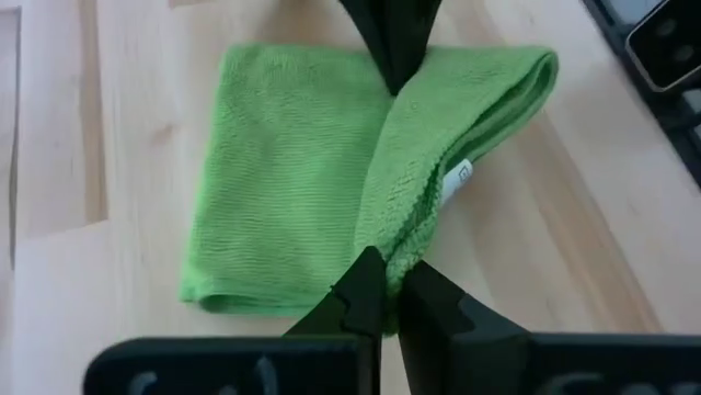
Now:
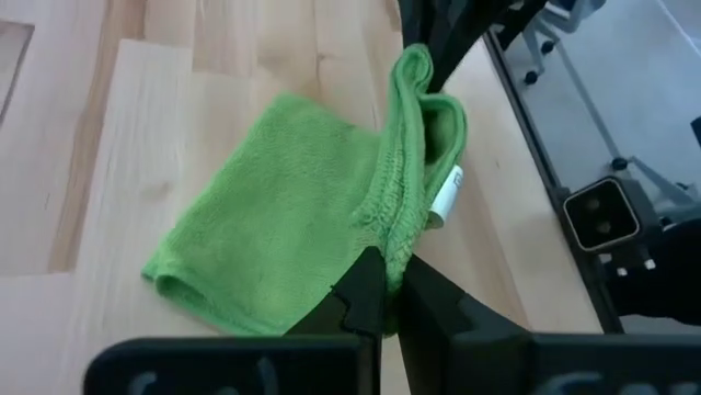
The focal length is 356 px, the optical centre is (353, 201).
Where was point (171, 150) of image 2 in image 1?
[167, 93]
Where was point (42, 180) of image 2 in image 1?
[63, 147]
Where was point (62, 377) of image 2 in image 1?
[120, 307]
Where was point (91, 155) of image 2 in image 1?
[98, 115]
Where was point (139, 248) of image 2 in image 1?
[158, 189]
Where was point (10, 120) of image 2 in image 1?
[25, 101]
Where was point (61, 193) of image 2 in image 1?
[81, 155]
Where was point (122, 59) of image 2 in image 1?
[103, 18]
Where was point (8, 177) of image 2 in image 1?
[36, 151]
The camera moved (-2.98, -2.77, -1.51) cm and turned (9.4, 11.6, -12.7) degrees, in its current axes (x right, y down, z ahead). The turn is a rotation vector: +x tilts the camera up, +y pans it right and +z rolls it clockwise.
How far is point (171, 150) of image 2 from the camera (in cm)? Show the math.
In image 1: (167, 93)
Lens distortion: small
Without the rotation = (167, 93) rotated by (-9.4, -11.6, 12.7) degrees = (102, 95)
Parallax in x = 102 - 171 = -69 px
Pixels from centre = 102 - 353 = -251 px
Depth = (focal length × move right - pixels from centre × move ahead) / parallax = (356 × (-2.98) - (-251) × (-1.51)) / (-69) = (-1060.88 - 379.01) / (-69) = -1439.89 / (-69) = 20.9 cm
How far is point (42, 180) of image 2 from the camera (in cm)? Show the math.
In image 1: (63, 147)
Lens distortion: small
Without the rotation = (63, 147) rotated by (-9.4, -11.6, 12.7) degrees = (-52, 118)
Parallax in x = -52 - 42 = -94 px
Pixels from centre = -52 - 353 = -405 px
Depth = (focal length × move right - pixels from centre × move ahead) / parallax = (356 × (-2.98) - (-405) × (-1.51)) / (-94) = (-1060.88 - 611.55) / (-94) = -1672.43 / (-94) = 17.8 cm
